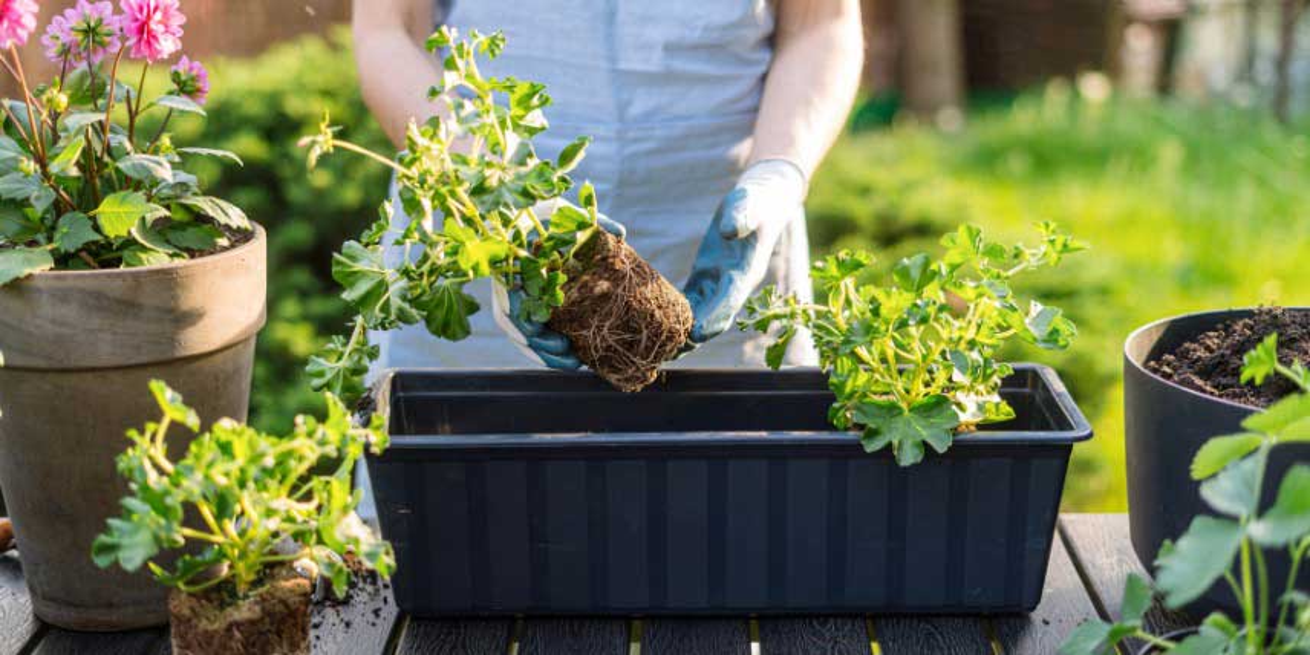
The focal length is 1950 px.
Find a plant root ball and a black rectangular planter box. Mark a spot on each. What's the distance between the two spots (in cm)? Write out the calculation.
Plant root ball: at (622, 314), depth ~ 133.6 cm
Black rectangular planter box: at (706, 499), depth ~ 128.1 cm
Offset across the image ~ 13.4 cm
Depth offset = 133.6 - 128.1 = 5.5 cm
Distance = sqrt(offset across the image**2 + depth offset**2) = sqrt(13.4**2 + 5.5**2) = 14.5 cm
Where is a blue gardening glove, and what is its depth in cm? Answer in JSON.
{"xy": [741, 245], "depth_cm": 148.2}
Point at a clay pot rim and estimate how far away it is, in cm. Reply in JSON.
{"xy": [156, 267], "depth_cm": 125.7}
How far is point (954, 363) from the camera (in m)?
1.285
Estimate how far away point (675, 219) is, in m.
1.724
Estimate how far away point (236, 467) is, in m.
1.103
